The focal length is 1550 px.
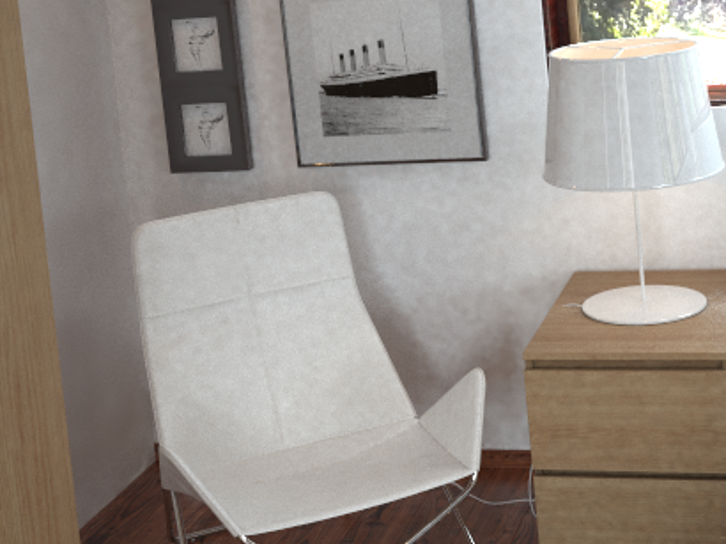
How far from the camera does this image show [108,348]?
414cm

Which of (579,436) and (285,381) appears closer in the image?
(579,436)

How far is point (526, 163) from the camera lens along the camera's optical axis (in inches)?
152

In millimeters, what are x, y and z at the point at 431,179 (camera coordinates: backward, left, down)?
(-3940, -173, -233)

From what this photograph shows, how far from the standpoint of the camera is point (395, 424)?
141 inches

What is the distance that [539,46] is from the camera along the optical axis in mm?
3756

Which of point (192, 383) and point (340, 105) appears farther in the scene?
point (340, 105)

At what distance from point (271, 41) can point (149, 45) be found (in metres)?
0.35

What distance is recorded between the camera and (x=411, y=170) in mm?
3949

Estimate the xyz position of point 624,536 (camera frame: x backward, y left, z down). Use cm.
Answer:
(-335, -55, 54)

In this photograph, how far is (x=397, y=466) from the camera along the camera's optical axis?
3.36 m

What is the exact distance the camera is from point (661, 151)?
3.25 meters

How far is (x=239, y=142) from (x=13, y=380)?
1551 millimetres

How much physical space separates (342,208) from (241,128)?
1.09 feet

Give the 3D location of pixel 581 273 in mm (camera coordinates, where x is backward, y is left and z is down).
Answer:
(-3836, -537, 2)

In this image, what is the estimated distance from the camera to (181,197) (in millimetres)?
4174

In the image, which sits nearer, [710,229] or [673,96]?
[673,96]

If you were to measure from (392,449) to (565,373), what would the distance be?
441 mm

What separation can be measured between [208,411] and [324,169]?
0.78 meters

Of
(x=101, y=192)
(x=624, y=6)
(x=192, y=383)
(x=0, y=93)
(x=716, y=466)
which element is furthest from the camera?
(x=101, y=192)

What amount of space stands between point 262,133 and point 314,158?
0.16 metres

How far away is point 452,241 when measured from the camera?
13.0 feet

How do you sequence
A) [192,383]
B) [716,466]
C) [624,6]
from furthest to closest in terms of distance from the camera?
[624,6] > [192,383] > [716,466]
